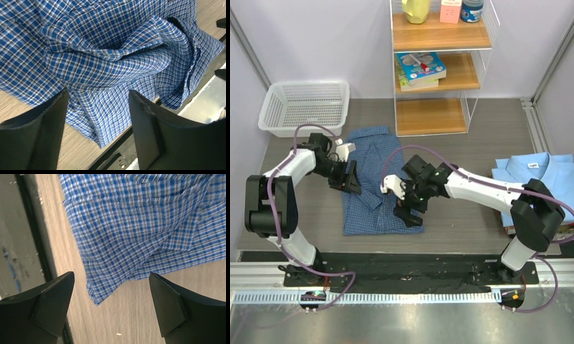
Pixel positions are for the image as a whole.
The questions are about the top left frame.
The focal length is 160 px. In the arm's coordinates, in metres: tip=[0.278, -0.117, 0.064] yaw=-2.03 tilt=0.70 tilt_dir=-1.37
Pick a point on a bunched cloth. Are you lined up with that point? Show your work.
Bunched cloth: pixel (95, 33)
Spot straight below the gripper: (94, 87)
Error right in the image ~ 0.010 m
Error up in the image ~ 0.047 m
Image right, in the arm's axes = (cos(yaw), sin(yaw)) = (cos(-2.03), sin(-2.03)) = (-0.443, -0.896)
Image up, in the arm's axes = (-sin(yaw), cos(yaw)) = (0.896, -0.443)
Move = error right * image right + error up * image up = 0.010 * (-0.443, -0.896) + 0.047 * (0.896, -0.443) = (0.038, -0.030) m
New position = tip + move = (0.278, -0.117) + (0.038, -0.030) = (0.316, -0.147) m
Distance to move = sqrt(0.038**2 + (-0.030)**2) = 0.048 m
Lined up (within 0.02 m)? 0.048 >= 0.02, so no
